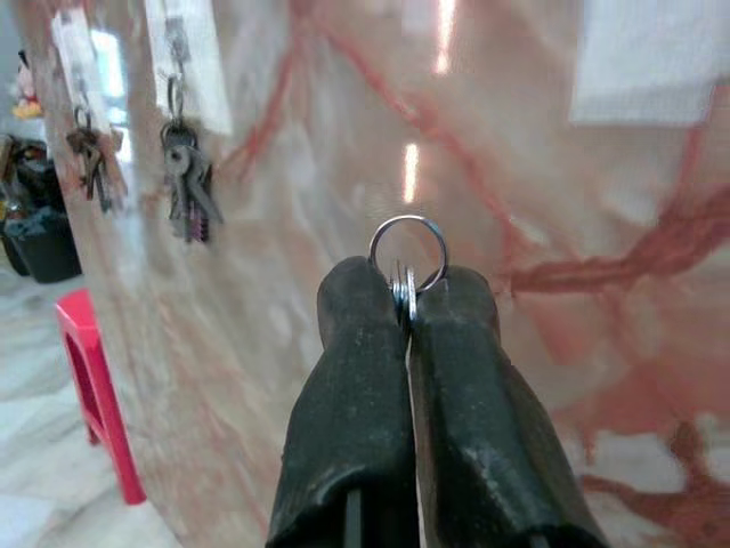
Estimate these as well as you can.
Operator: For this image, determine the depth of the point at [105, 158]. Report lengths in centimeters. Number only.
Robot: 42.6
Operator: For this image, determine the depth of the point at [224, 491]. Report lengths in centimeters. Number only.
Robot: 44.8
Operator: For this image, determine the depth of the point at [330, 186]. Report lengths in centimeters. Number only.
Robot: 21.9
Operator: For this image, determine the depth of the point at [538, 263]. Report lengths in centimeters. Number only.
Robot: 15.7
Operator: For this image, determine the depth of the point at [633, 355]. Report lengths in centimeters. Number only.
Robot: 14.4
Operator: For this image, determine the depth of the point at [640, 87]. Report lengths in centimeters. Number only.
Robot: 12.1
